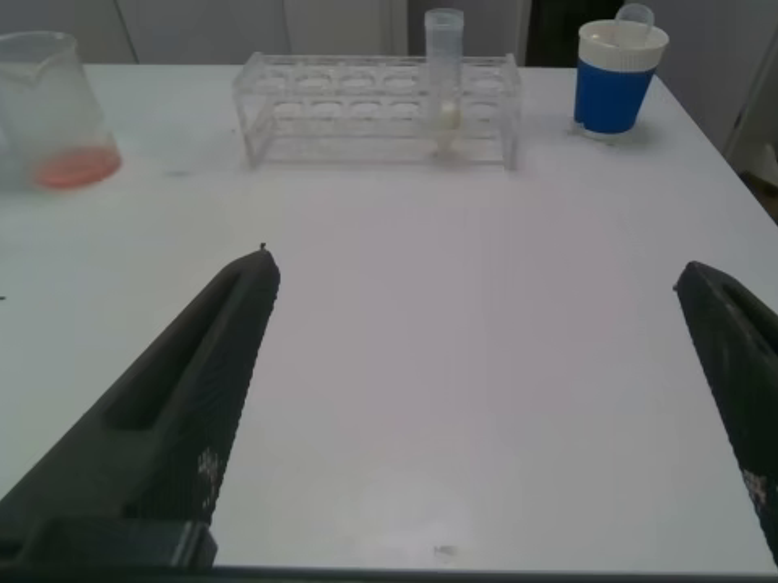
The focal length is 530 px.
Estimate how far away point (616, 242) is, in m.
0.39
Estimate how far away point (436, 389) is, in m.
0.30
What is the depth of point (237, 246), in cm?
38.8
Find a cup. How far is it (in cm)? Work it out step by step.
Position in the image: (616, 63)
Endpoints: (578, 77), (649, 81)
Size in the image = √((649 − 578)² + (81 − 77)²) = 71 px
Physical size ≈ 6.3 cm
Distance = focal length × physical size ÷ size in the image = 530 × 6.3 ÷ 71 = 47.0 cm
